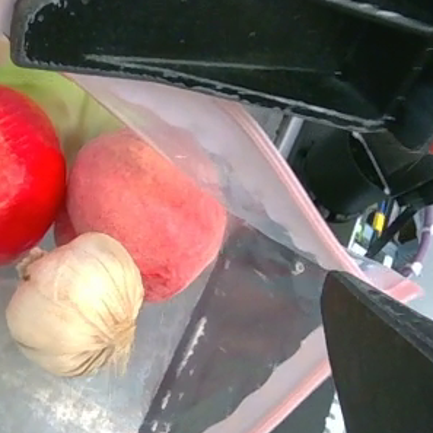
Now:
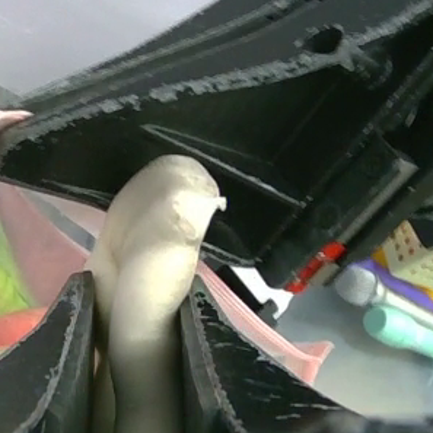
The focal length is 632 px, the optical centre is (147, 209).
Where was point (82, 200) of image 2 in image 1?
moved
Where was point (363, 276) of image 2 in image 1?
out of view
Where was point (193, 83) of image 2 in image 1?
moved
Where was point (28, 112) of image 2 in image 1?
moved
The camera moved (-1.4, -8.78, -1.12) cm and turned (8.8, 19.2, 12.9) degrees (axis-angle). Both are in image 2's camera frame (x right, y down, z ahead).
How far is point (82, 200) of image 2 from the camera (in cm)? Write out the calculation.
Match in image 1: it moved, so can't triangulate
Depth by eye ≈ 15.5 cm
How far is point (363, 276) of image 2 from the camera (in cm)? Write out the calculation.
Match in image 1: out of view, so can't triangulate
Depth by eye ≈ 75.4 cm
